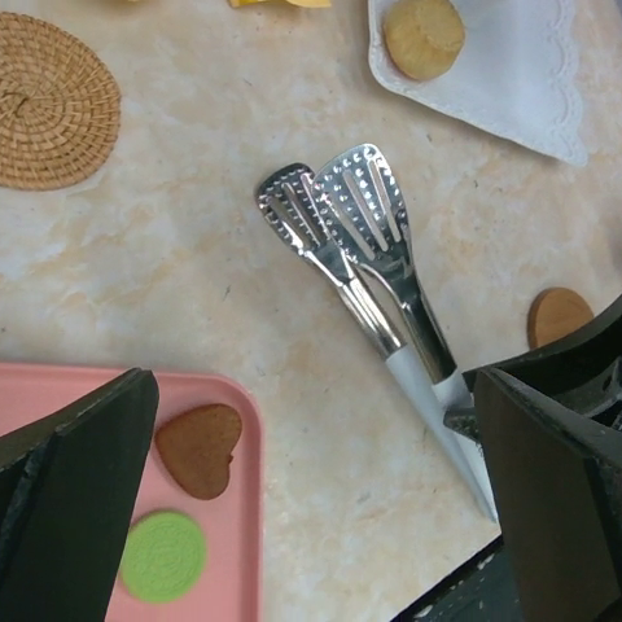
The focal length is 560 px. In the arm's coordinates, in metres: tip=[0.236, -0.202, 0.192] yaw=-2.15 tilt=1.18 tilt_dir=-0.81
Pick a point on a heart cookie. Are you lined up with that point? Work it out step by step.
Heart cookie: at (198, 449)
Spot straight below the gripper: (148, 419)
Offset right in the picture ~ 0.025 m
Offset up in the picture ~ -0.015 m
Picture right, in the arm's axes = (cos(yaw), sin(yaw)) = (cos(-2.15), sin(-2.15)) = (-0.547, -0.837)
Picture up, in the arm's axes = (-sin(yaw), cos(yaw)) = (0.837, -0.547)
Move = offset right * picture right + offset up * picture up = 0.025 * (-0.547, -0.837) + (-0.015) * (0.837, -0.547) = (-0.026, -0.013) m
New position = tip + move = (0.236, -0.202) + (-0.026, -0.013) = (0.210, -0.215) m
Distance to move = sqrt((-0.026)**2 + (-0.013)**2) = 0.029 m
Lined up (within 0.02 m)? 0.029 >= 0.02, so no
